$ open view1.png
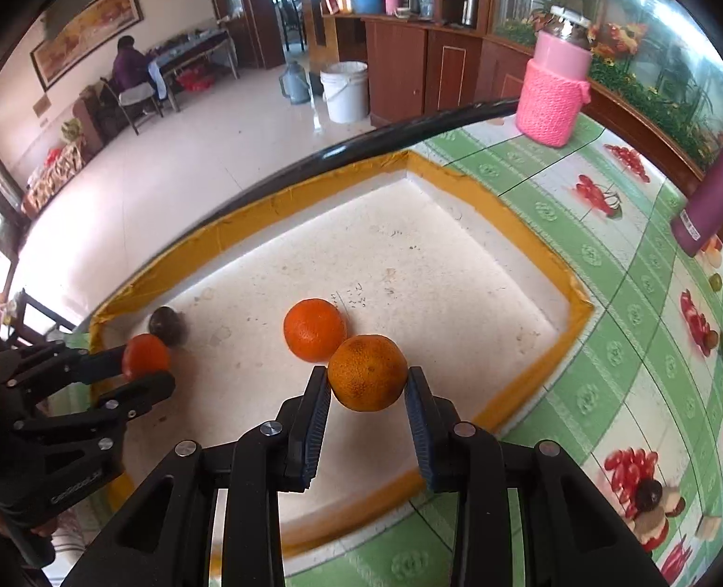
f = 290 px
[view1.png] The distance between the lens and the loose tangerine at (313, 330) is 6 inches.
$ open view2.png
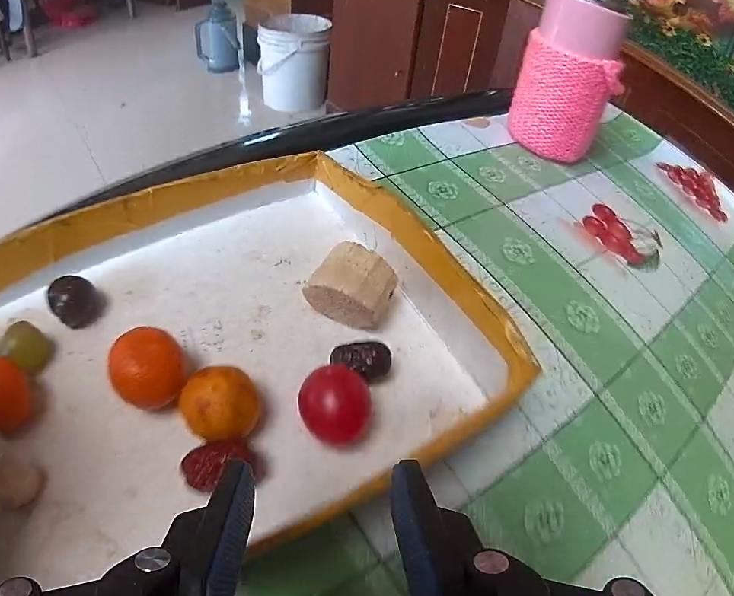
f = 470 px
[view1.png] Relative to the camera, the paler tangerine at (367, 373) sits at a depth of 4 inches.
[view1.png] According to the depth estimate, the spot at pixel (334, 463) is 5 inches from the camera.
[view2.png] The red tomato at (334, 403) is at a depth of 7 inches.
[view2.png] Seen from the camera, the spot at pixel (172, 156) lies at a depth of 62 inches.
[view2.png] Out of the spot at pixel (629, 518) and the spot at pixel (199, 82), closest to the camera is the spot at pixel (629, 518).
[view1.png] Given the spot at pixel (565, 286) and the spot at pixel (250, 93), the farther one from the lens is the spot at pixel (250, 93).
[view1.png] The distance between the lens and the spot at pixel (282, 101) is 76 inches.
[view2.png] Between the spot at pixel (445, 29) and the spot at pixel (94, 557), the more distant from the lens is the spot at pixel (445, 29).
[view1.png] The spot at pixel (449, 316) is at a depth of 7 inches.
